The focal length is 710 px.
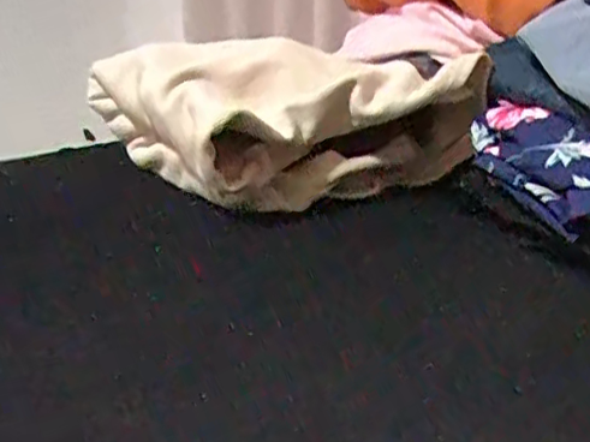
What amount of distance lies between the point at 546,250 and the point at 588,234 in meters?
0.03

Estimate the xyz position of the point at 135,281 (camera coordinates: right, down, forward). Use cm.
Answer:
(-12.6, 4.8, 56.7)

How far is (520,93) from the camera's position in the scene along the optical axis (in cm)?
51.5

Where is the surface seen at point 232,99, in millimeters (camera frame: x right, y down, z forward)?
(-45, -88, 516)

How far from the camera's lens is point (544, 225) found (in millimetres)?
449

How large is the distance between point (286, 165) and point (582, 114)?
214mm

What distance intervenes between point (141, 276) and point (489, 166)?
11.01 inches

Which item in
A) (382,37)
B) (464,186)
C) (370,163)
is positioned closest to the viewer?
(464,186)

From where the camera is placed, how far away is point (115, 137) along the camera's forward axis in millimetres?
713

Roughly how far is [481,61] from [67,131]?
412mm

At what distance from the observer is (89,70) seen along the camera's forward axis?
643 mm

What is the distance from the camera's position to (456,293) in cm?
47.9

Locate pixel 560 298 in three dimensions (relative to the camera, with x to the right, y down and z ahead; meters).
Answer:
(0.164, 0.048, 0.432)

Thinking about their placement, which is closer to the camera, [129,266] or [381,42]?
[129,266]

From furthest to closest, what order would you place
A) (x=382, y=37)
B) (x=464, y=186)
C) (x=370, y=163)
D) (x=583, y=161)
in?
(x=382, y=37) > (x=370, y=163) > (x=464, y=186) > (x=583, y=161)

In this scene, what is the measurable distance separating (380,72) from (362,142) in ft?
0.19

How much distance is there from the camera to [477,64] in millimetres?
542

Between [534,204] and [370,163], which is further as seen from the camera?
[370,163]

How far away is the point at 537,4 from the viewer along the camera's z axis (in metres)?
0.58

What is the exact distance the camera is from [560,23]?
0.53 meters

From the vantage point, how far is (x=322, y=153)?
1.815 ft

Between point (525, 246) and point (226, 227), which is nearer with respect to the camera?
point (525, 246)
